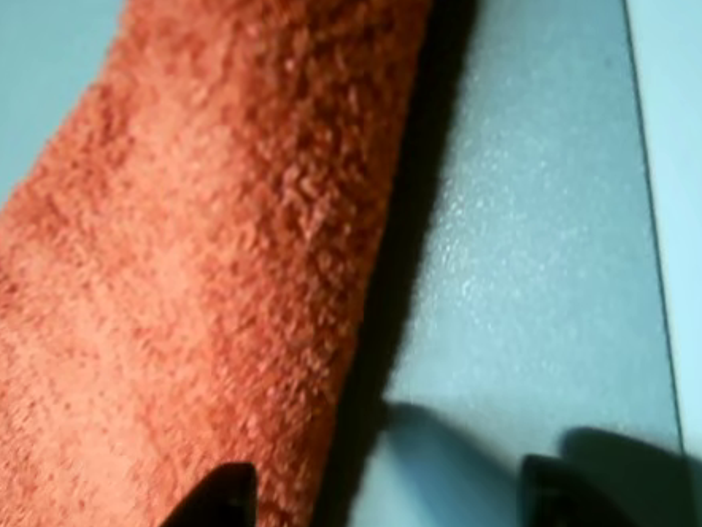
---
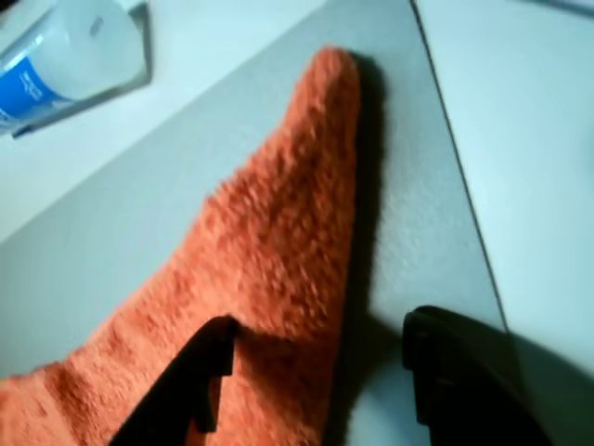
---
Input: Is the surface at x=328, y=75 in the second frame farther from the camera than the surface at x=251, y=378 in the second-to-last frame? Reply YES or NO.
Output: NO.
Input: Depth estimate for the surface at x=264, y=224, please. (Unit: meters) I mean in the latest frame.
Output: Approximately 0.134m.
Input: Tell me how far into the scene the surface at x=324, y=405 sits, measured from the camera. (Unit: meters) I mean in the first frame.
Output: Approximately 0.148m.
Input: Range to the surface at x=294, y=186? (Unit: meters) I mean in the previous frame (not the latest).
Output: Approximately 0.140m.
